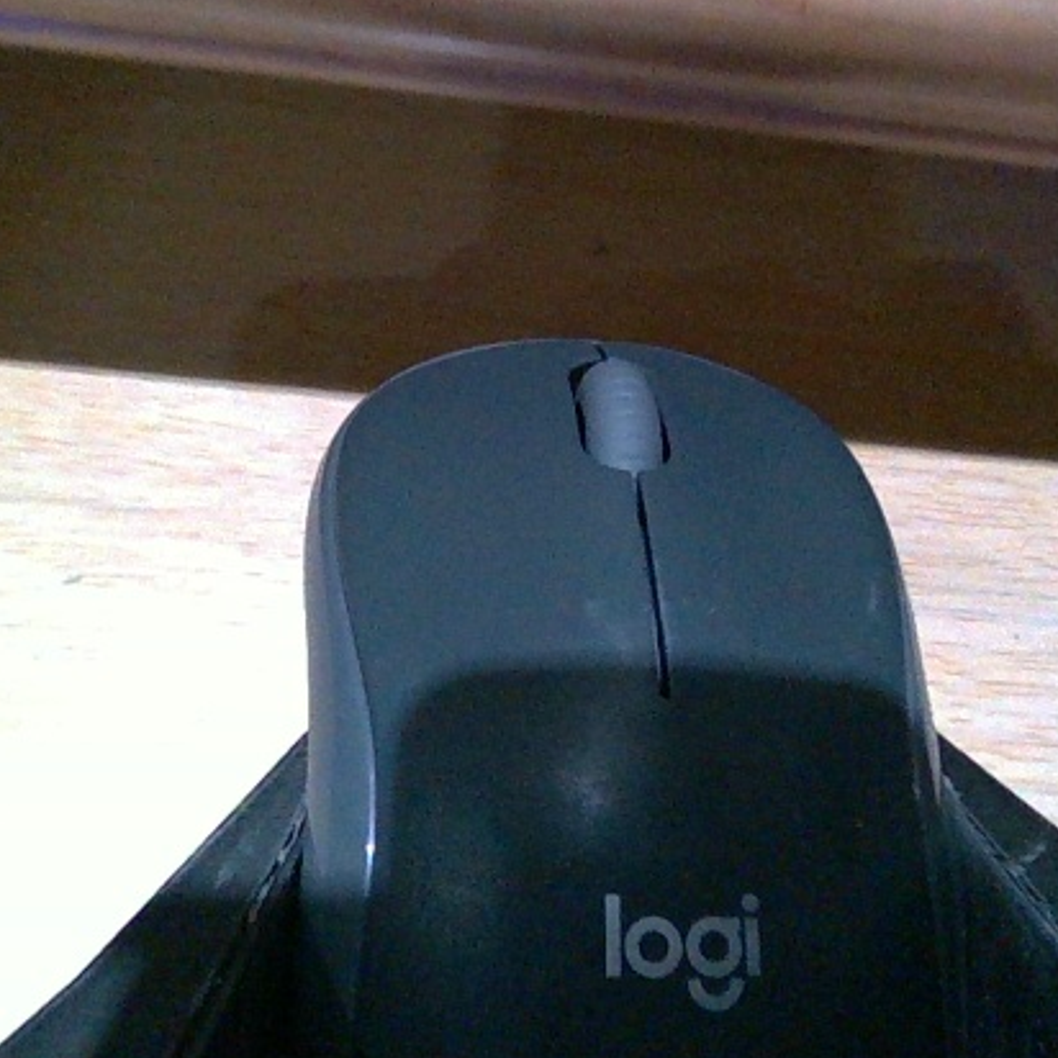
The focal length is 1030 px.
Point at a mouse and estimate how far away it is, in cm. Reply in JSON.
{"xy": [622, 861], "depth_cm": 7.4}
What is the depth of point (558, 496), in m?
0.091
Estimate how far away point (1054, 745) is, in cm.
13.3
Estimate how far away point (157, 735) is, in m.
0.123
